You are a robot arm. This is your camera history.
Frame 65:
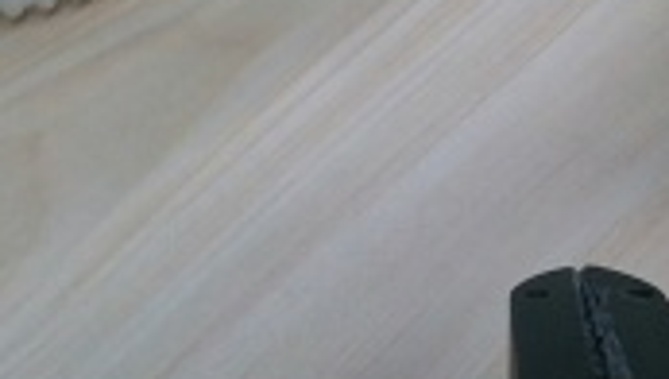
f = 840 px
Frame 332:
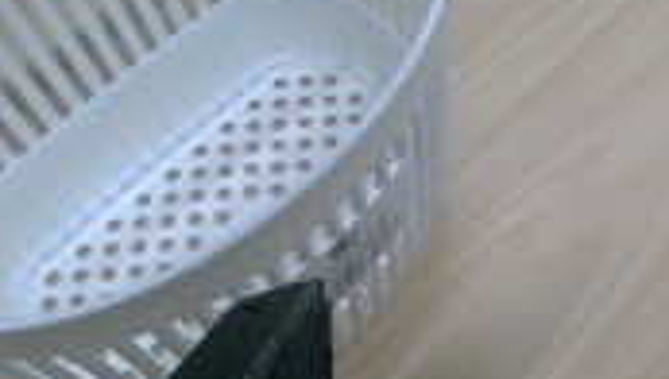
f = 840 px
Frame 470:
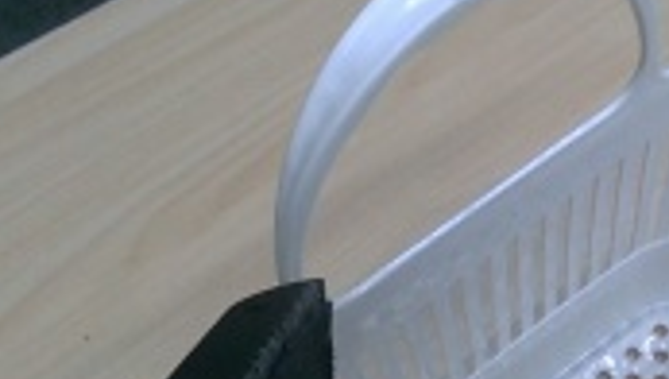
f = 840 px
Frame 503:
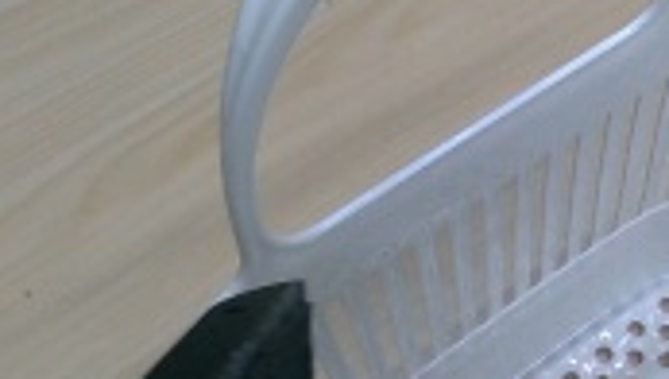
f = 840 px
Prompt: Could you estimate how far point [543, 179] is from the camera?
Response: 16.4cm

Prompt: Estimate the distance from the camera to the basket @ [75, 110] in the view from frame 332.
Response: 26.9cm

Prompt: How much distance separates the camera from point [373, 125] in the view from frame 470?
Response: 31.4cm

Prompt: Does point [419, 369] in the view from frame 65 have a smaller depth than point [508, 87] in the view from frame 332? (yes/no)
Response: Yes

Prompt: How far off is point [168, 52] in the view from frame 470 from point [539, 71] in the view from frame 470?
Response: 14.3cm

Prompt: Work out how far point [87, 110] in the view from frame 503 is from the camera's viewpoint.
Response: 29.6cm

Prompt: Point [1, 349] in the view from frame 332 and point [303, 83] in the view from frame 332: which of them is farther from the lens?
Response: Point [303, 83] in the view from frame 332

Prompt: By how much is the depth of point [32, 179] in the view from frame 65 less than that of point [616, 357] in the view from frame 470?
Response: 4.4cm

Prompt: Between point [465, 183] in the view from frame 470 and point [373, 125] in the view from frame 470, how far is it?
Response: 4.3cm

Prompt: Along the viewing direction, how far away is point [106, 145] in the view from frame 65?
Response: 20.1cm

